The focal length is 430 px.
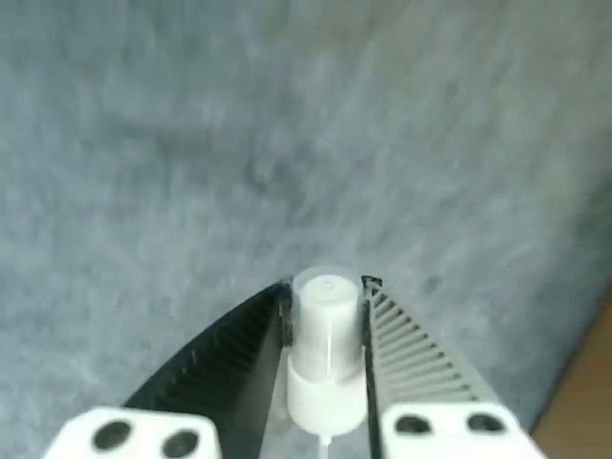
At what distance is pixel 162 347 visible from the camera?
0.507ft

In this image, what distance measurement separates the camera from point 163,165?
0.148m

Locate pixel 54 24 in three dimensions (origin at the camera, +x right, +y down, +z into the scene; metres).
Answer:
(-0.081, -0.066, 0.140)

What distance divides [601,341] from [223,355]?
5.73 inches

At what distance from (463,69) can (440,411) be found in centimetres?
12.2

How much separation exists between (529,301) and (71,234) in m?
0.169

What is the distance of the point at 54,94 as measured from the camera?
14.3 centimetres

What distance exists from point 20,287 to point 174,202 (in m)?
0.060

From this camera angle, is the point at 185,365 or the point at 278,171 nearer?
the point at 185,365

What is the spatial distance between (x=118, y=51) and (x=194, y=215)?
2.33 inches

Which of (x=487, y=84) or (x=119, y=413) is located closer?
(x=119, y=413)

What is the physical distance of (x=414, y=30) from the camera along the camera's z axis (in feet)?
0.495

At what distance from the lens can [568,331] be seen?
0.169 metres

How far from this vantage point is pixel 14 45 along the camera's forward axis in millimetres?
140

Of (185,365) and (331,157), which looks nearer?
(185,365)

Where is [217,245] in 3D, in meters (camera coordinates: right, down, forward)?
(-0.031, 0.006, 0.153)

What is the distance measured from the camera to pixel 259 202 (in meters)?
0.153

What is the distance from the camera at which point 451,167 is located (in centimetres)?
15.8

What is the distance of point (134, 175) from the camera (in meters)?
0.148

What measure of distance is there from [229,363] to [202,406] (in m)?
0.013

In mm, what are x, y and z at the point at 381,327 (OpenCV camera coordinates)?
(19, 25, 108)
